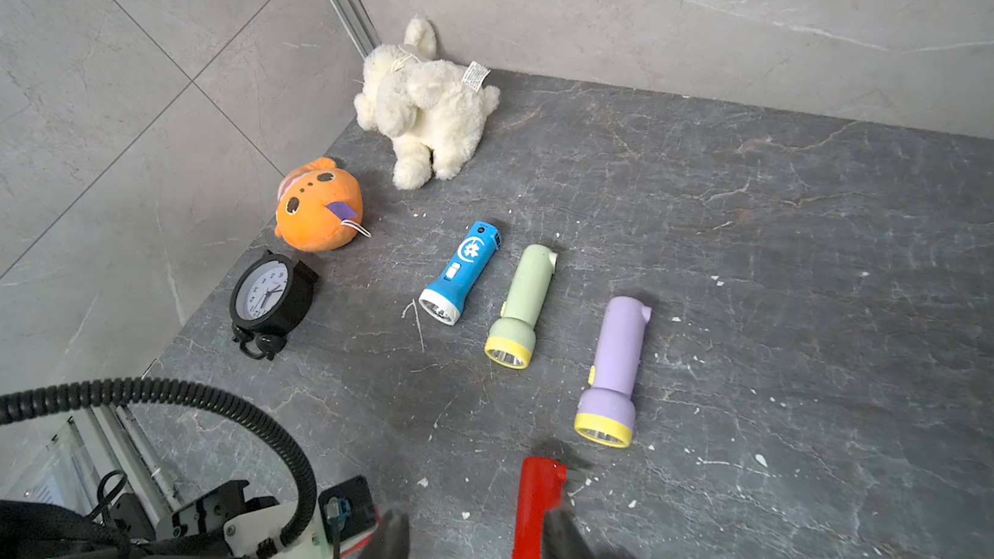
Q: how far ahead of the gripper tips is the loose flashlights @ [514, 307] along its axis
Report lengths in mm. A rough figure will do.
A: 293 mm
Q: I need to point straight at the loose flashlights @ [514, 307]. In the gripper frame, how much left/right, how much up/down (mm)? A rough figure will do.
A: 32 mm right, 103 mm down
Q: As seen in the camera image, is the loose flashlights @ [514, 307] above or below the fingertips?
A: above
